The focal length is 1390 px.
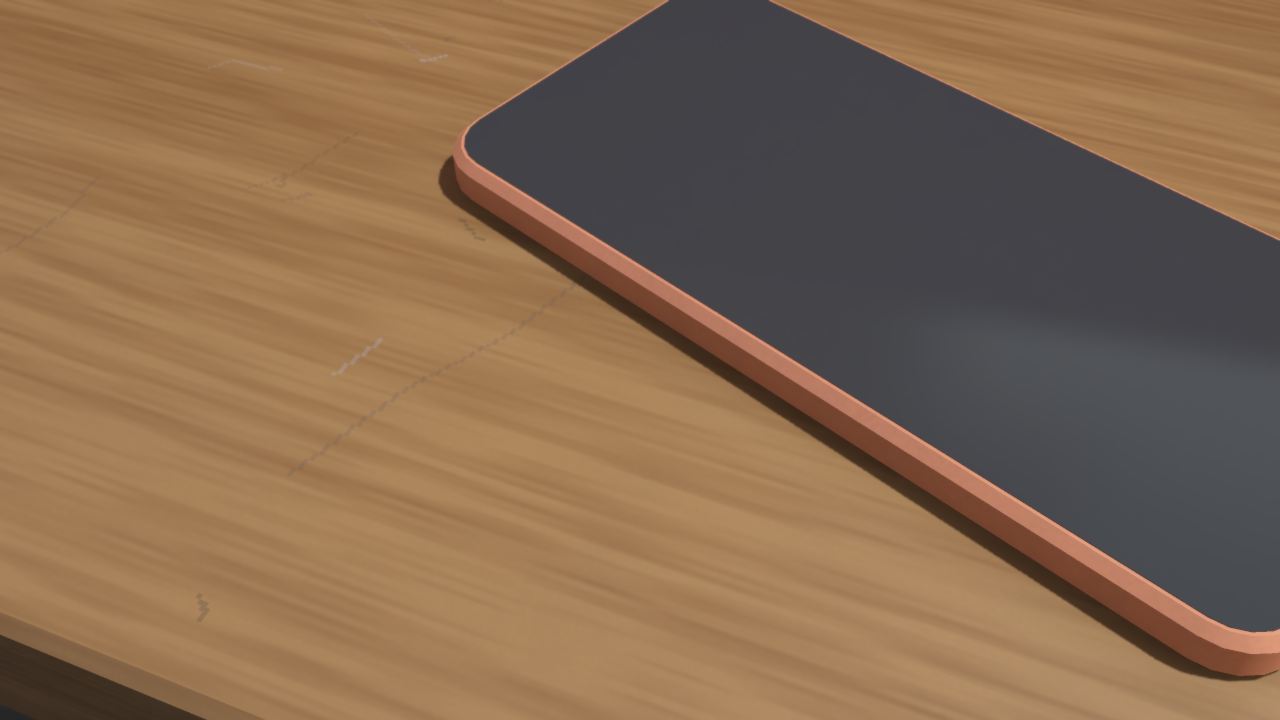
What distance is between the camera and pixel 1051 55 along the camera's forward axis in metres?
0.257

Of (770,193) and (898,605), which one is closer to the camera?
(898,605)

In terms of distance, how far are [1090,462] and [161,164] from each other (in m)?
0.160

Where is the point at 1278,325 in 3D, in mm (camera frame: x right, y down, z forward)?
(91, -5, 198)

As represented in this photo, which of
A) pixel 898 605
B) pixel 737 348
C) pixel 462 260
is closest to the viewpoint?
pixel 898 605

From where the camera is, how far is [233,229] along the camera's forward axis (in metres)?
0.229

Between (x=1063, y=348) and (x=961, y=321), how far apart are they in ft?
0.048

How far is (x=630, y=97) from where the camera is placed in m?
0.237

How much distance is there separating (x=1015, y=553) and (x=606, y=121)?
0.099 m

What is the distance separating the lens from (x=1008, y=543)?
18.1cm

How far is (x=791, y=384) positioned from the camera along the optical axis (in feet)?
0.641

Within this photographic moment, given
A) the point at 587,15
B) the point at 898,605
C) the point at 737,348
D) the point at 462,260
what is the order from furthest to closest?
the point at 587,15
the point at 462,260
the point at 737,348
the point at 898,605

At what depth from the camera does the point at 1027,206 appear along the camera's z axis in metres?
0.216

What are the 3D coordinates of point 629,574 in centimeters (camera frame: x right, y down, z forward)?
(-0.1, 2.8, 18.1)

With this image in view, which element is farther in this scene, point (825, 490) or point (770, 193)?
point (770, 193)

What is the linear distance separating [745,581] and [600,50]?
0.358 feet

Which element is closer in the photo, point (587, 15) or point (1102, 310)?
point (1102, 310)

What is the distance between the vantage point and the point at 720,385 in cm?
20.3

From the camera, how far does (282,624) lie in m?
0.177

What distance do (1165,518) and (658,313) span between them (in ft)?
0.252

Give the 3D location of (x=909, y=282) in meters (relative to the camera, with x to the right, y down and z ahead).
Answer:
(0.040, -0.011, 0.205)

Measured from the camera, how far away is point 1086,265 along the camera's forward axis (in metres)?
0.207

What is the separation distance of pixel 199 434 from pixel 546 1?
4.66 inches
